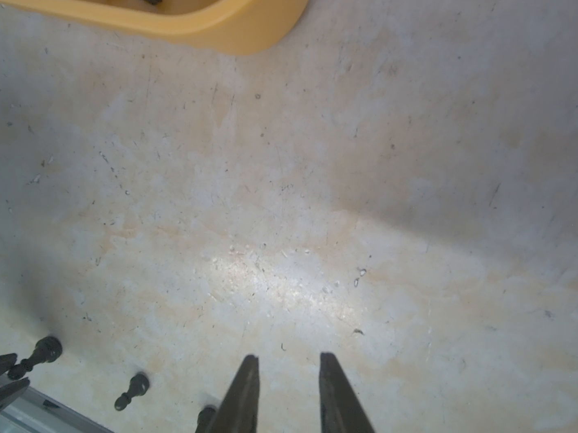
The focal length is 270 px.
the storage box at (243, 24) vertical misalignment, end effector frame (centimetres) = up 9.7
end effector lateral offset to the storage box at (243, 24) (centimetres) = left 1.9
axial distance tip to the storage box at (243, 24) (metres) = 0.057
